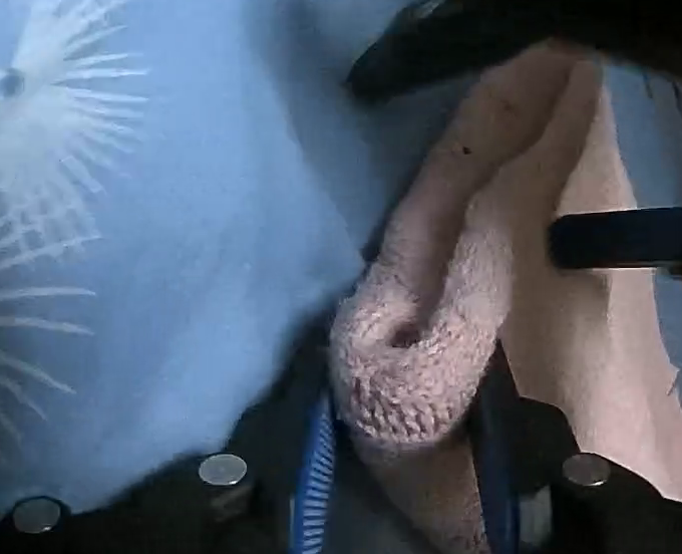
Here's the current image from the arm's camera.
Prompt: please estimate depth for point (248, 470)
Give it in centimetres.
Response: 8.8

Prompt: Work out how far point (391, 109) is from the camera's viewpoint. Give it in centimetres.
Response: 15.2

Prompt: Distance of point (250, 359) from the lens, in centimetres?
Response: 10.5

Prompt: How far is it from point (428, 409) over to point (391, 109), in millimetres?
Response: 78

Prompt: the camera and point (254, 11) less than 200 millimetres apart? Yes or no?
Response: yes

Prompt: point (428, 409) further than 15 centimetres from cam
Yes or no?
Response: no

